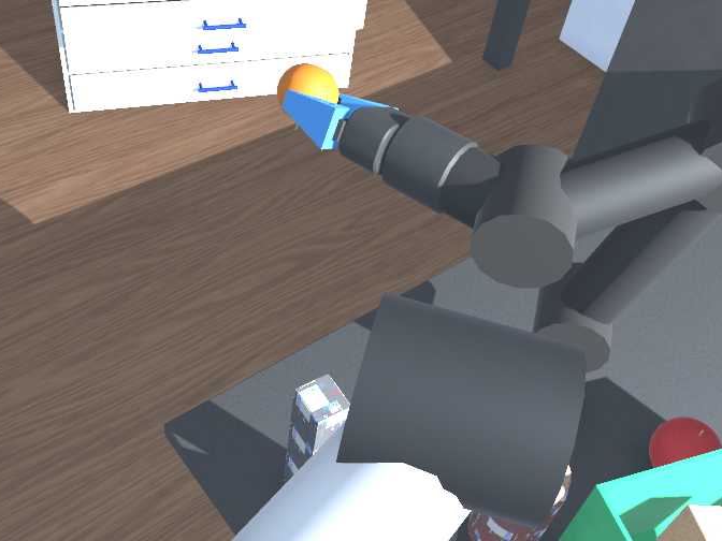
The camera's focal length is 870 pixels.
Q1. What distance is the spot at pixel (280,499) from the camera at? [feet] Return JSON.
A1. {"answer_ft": 1.4}

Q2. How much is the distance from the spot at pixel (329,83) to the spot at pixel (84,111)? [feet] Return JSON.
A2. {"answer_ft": 5.8}

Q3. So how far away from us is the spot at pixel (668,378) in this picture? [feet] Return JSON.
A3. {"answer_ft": 3.7}

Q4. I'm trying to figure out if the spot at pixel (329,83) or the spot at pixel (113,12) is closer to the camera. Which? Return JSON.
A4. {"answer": "spot at pixel (329,83)"}

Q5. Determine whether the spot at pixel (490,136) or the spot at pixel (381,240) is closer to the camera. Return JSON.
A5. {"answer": "spot at pixel (381,240)"}

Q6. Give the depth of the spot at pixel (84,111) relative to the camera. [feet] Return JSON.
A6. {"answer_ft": 7.9}

